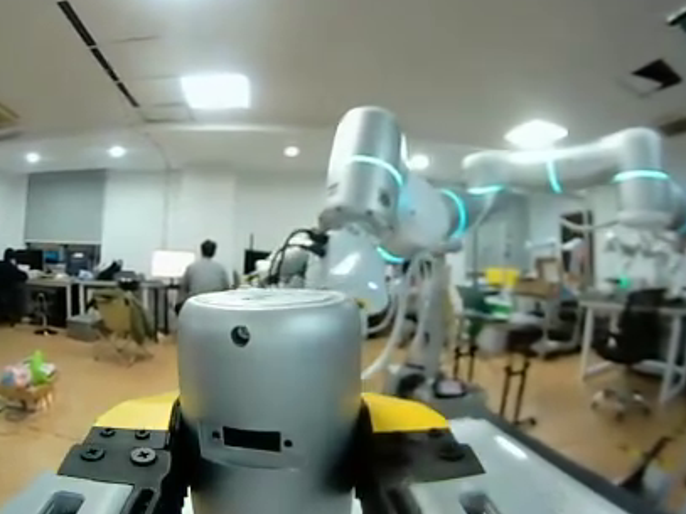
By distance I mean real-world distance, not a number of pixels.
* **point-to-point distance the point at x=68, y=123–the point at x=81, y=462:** 14.4 ft.
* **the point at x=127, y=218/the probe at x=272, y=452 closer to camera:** The probe at x=272, y=452.
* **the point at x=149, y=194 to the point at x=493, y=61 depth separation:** 6.9 ft.
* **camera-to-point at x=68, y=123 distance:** 9.5 ft.
